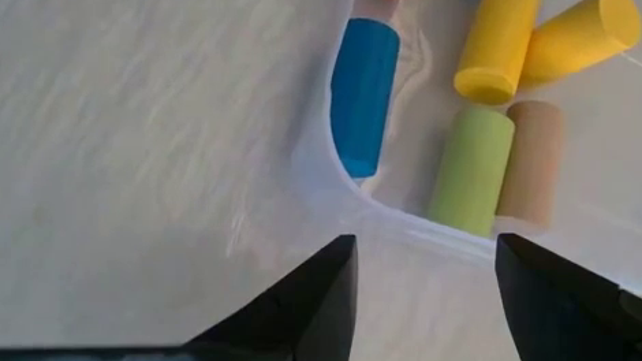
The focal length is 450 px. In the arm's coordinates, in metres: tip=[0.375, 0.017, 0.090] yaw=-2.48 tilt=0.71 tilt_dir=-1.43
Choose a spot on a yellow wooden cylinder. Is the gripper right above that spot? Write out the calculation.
Yellow wooden cylinder: at (496, 45)
Where the gripper would land: (318, 278)
Gap right in the image ≈ 0.070 m
Gap up in the image ≈ 0.106 m
Image right, in the arm's axes = (cos(yaw), sin(yaw)) = (cos(-2.48), sin(-2.48)) = (-0.789, -0.614)
Image up, in the arm's axes = (-sin(yaw), cos(yaw)) = (0.614, -0.789)
Move = gap right · image right + gap up · image up = 0.070 · (-0.789, -0.614) + 0.106 · (0.614, -0.789) = (0.010, -0.127) m
Target = tip + move = (0.375, 0.017) + (0.010, -0.127) = (0.385, -0.110) m
Length of the move = √(0.010² + (-0.127)²) = 0.127 m
Lined up (within 0.02 m)? 0.127 ≥ 0.02, so no
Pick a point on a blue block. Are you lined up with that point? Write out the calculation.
Blue block: at (362, 82)
Where the gripper would land: (318, 278)
Gap right in the image ≈ 0.004 m
Gap up in the image ≈ 0.074 m
Image right, in the arm's axes = (cos(yaw), sin(yaw)) = (cos(-2.48), sin(-2.48)) = (-0.789, -0.614)
Image up, in the arm's axes = (-sin(yaw), cos(yaw)) = (0.614, -0.789)
Move = gap right · image right + gap up · image up = 0.004 · (-0.789, -0.614) + 0.074 · (0.614, -0.789) = (0.042, -0.061) m
Target = tip + move = (0.375, 0.017) + (0.042, -0.061) = (0.417, -0.044) m
Length of the move = √(0.042² + (-0.061)²) = 0.074 m
Lined up (within 0.02 m)? 0.074 ≥ 0.02, so no
